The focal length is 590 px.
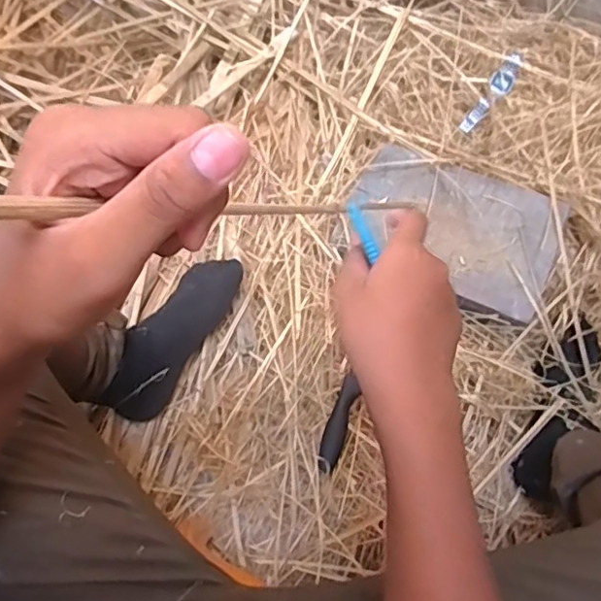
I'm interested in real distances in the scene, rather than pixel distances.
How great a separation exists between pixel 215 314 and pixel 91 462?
1.227 feet

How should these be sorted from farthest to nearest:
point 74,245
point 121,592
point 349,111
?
point 349,111 > point 121,592 > point 74,245

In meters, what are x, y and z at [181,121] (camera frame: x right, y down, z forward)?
(-0.041, -0.061, 0.204)

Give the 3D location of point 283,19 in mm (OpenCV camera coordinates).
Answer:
(-29, -473, 1011)

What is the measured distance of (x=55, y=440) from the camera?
42.1 cm

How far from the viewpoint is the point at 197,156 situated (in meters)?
0.198

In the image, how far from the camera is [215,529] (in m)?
0.784

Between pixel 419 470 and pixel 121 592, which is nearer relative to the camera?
pixel 419 470

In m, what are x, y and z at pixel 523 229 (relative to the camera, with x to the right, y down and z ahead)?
(0.288, -0.091, 0.765)

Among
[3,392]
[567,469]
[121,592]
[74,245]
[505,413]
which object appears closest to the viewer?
[74,245]

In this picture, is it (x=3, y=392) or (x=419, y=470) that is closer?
(x=3, y=392)

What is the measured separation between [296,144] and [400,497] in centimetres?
68.9

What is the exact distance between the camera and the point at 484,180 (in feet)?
2.624

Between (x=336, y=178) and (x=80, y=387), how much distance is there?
1.529 feet

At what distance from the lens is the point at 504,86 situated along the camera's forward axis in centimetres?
87.7

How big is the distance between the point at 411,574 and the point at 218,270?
54.0 cm

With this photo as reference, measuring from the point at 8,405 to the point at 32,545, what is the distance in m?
0.158

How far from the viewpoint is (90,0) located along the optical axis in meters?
1.057

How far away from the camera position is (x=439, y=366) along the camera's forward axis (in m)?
0.359

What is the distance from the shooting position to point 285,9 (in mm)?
1009

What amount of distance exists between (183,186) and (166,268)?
0.700 m

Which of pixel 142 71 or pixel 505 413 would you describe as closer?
pixel 505 413

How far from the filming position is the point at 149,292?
86.0 centimetres
